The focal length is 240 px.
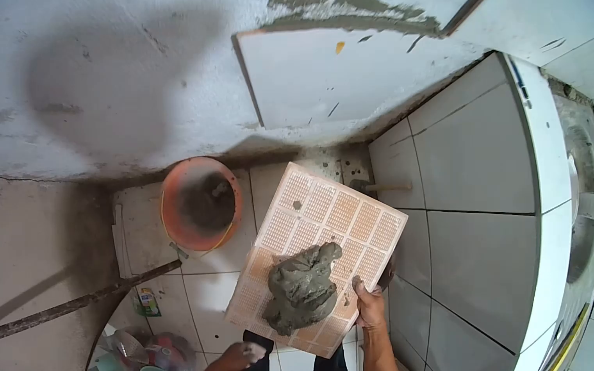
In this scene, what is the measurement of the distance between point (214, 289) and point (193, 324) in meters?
0.22

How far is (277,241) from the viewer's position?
1.408 feet

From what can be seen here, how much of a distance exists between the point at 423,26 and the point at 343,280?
432mm

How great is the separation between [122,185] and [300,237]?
0.89 meters

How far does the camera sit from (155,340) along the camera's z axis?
765 mm

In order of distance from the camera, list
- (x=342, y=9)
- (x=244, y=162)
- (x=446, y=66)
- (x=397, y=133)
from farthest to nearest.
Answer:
(x=244, y=162)
(x=397, y=133)
(x=446, y=66)
(x=342, y=9)

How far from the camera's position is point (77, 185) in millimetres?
652

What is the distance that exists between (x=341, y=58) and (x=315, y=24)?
0.08 metres

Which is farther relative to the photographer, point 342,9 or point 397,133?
point 397,133

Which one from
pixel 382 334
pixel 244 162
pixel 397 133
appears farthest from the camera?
pixel 244 162

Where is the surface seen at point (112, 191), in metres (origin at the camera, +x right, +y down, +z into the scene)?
(-0.835, 0.015, 0.859)

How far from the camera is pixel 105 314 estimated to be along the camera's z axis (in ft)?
1.93

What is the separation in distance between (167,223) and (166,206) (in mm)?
60

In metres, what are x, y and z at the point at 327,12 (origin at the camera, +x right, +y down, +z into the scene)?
(0.032, -0.177, 0.199)

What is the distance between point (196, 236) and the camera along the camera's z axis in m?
0.82

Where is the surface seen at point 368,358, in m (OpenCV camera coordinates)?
(0.145, 0.337, 0.368)

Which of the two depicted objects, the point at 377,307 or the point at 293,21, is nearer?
the point at 293,21

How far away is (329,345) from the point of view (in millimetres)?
427

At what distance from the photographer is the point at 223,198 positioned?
0.88 meters

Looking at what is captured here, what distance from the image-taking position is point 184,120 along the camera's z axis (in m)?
0.43

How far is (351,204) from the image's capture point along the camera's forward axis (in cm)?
42.7

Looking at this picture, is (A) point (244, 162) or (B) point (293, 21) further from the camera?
(A) point (244, 162)

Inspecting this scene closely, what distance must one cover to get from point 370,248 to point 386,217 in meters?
0.07
